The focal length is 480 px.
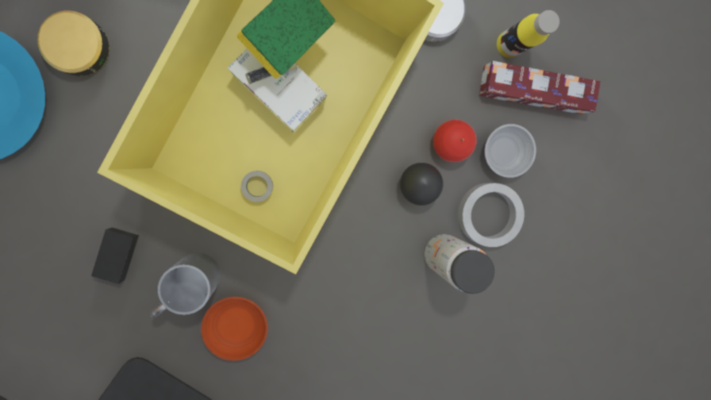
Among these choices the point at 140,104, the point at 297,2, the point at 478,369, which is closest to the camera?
the point at 140,104

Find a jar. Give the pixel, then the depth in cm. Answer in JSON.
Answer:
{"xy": [459, 263], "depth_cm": 63.9}

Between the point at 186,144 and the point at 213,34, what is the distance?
16.7 centimetres

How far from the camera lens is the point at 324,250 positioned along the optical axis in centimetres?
76.3

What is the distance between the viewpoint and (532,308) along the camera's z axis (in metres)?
0.811

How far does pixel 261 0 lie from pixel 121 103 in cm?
26.1

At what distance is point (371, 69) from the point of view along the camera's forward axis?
747 millimetres

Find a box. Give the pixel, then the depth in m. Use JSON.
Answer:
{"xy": [539, 88], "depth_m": 0.744}

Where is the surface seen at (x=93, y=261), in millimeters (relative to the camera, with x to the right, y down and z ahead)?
(-398, 93, 724)

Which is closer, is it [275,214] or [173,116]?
[173,116]

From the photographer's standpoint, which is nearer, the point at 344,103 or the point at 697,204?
the point at 344,103

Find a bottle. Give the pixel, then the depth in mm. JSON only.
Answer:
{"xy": [527, 33], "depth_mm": 677}

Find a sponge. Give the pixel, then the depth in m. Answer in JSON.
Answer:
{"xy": [285, 32], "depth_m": 0.609}

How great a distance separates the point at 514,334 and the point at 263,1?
675 mm

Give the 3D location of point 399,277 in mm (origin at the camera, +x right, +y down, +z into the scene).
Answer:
(72, 127, 780)

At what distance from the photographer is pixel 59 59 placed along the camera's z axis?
665mm

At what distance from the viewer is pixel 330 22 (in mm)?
638

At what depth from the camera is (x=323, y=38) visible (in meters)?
0.735

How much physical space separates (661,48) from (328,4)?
1.847 ft

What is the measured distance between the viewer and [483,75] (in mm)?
764

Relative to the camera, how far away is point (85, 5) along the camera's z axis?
69.6 cm
